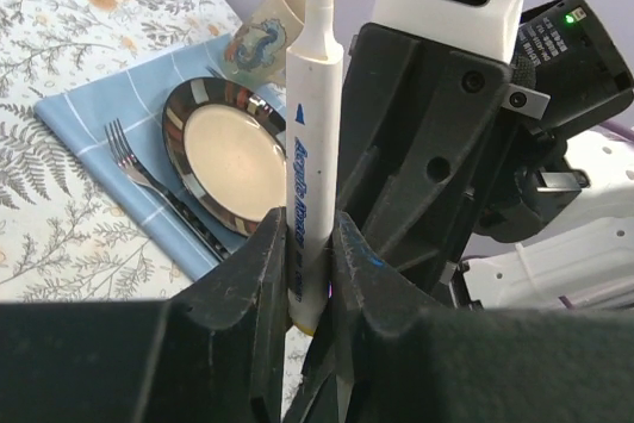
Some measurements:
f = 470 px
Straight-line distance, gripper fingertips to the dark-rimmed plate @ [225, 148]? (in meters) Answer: Approx. 0.415 meters
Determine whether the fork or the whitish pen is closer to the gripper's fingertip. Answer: The whitish pen
